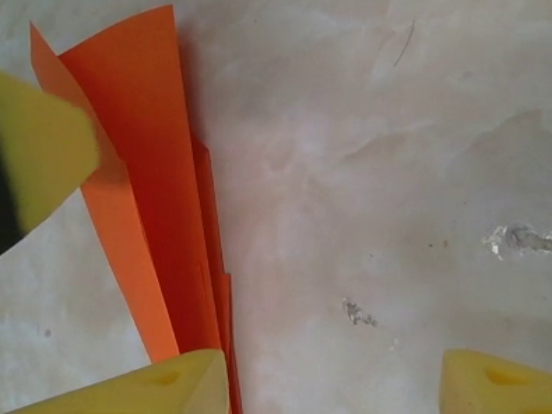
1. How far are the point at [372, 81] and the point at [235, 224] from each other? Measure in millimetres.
69 mm
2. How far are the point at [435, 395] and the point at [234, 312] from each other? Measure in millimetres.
76 mm
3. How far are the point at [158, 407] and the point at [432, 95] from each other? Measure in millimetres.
107 mm
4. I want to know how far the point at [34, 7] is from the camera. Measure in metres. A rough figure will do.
0.31 m
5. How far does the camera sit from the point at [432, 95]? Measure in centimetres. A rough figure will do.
14 cm
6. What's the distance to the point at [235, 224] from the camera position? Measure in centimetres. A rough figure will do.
19 cm
